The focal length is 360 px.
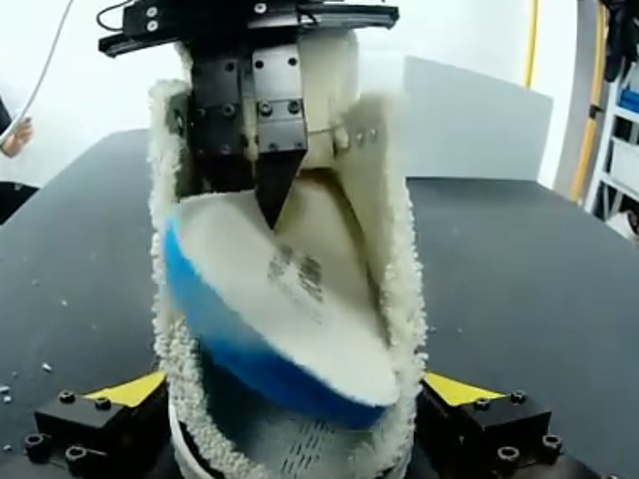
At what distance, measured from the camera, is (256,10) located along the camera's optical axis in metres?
0.12

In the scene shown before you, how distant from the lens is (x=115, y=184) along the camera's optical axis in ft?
1.05

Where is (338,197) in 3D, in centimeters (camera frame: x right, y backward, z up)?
(0.8, -15.3, 1.8)

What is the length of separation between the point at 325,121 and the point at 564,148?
2187 millimetres

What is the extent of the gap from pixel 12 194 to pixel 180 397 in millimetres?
1423

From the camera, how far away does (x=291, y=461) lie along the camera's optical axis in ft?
0.22

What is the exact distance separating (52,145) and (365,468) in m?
1.71

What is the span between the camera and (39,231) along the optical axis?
8.68 inches

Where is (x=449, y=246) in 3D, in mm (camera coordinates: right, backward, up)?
(97, -253, -4)

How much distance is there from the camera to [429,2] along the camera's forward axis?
128.0 centimetres

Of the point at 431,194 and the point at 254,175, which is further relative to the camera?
the point at 431,194

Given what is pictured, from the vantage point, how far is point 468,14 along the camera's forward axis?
1.31 m

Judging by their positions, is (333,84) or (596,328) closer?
(333,84)

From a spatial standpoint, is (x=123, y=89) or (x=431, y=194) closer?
(x=431, y=194)

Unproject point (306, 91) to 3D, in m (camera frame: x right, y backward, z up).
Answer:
(-0.005, -0.147, 0.065)

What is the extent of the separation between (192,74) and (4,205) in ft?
4.52

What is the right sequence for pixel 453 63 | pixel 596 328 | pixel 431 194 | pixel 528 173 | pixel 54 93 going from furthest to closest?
pixel 453 63
pixel 54 93
pixel 528 173
pixel 431 194
pixel 596 328

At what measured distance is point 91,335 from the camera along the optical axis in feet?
0.45

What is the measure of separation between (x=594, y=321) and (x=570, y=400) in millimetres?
86

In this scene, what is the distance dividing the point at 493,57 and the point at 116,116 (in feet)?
5.76

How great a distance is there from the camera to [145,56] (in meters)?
1.15

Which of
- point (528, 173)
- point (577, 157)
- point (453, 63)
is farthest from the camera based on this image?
point (577, 157)

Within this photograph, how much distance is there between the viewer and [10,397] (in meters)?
0.09
